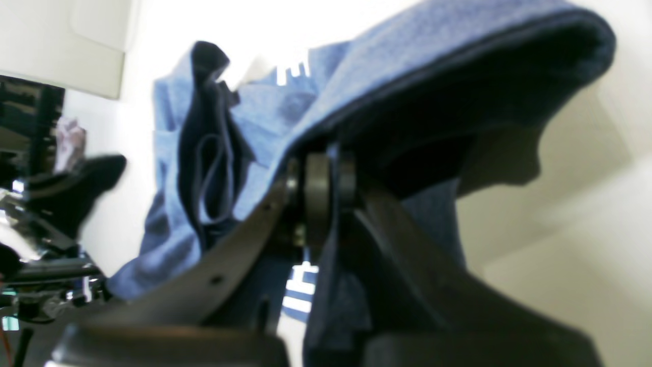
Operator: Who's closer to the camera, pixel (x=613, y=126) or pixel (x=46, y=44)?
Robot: Pixel (x=613, y=126).
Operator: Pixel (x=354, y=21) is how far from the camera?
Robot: 6.7 inches.
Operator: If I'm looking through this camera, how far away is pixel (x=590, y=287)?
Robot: 3.6 inches.
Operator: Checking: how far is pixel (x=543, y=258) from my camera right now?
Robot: 4.0 inches.
